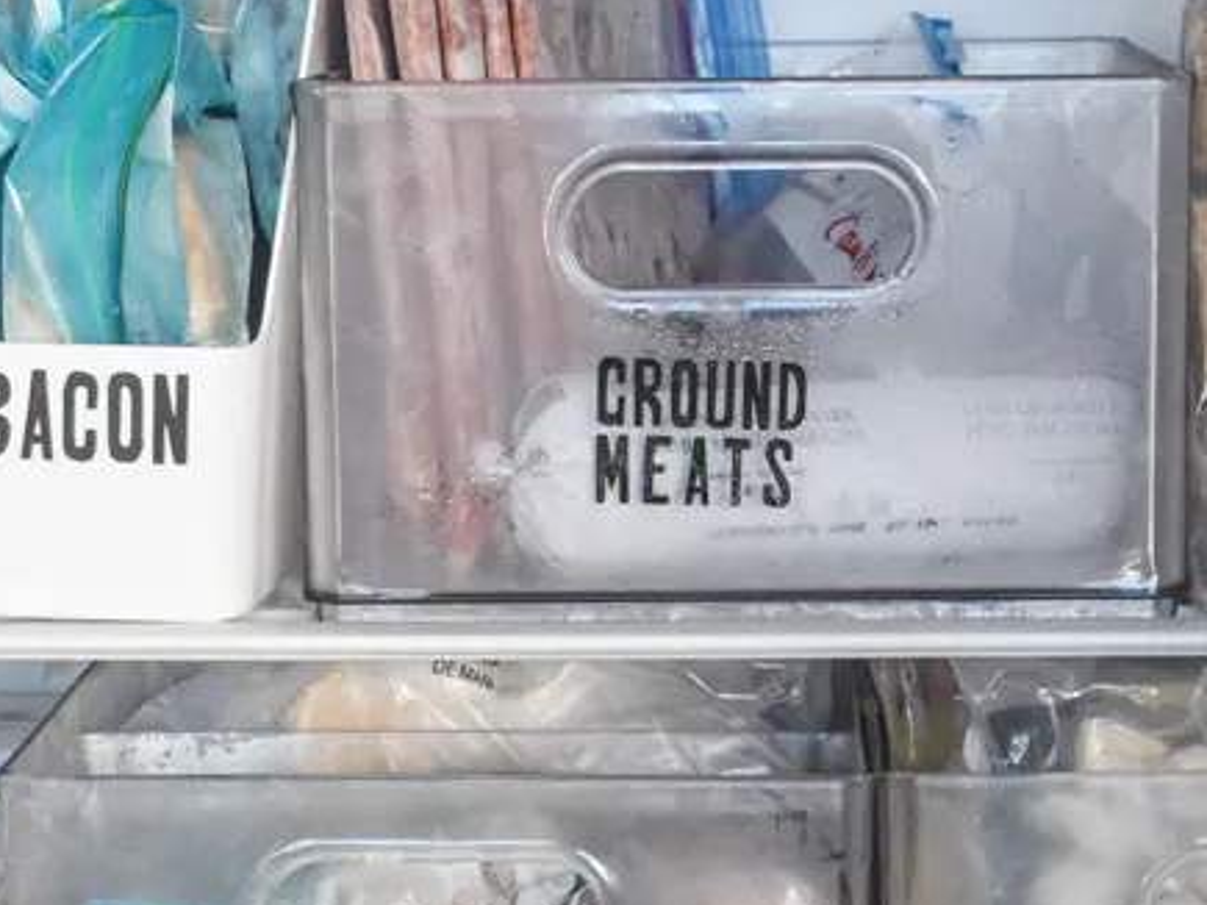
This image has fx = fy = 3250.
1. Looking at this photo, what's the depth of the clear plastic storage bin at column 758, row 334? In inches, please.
Depth: 33.3 in.
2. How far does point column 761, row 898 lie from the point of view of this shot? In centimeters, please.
Point column 761, row 898 sits about 87.2 cm away.
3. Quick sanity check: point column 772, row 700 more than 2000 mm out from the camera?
No.
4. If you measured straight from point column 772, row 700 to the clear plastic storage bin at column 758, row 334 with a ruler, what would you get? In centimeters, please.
Somewhere around 16.2 cm.
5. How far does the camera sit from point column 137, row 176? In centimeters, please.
Approximately 84.7 cm.
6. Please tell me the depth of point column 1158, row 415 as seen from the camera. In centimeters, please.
About 84.6 cm from the camera.
